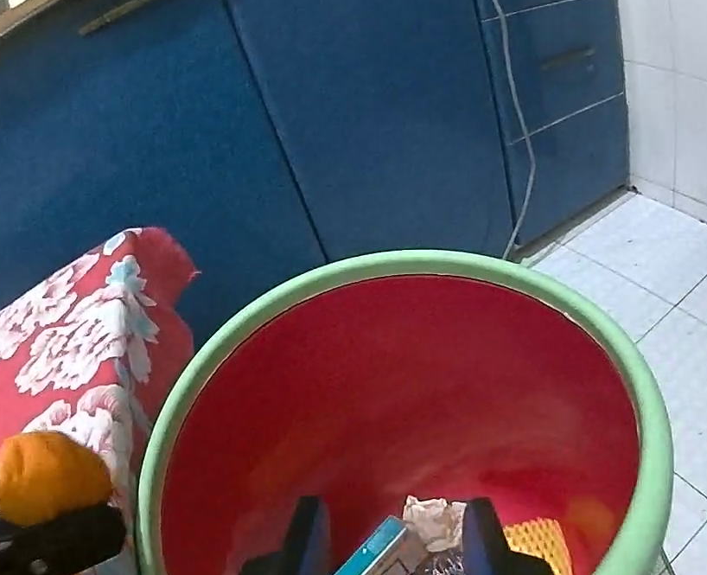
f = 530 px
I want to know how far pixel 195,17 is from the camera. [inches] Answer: That's 22.9 inches.
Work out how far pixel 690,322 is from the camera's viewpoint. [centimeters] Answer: It's roughly 82.2 centimeters from the lens.
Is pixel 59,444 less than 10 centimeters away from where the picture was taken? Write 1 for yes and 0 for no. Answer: 0
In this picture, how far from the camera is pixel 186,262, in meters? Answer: 0.517 meters from the camera.
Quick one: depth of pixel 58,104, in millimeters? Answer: Around 540 millimeters.
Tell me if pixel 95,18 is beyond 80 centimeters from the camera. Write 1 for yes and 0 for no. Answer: 0
